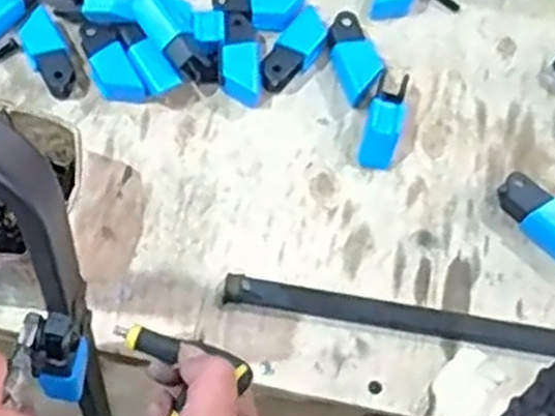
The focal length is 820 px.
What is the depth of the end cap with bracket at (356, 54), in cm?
74.4
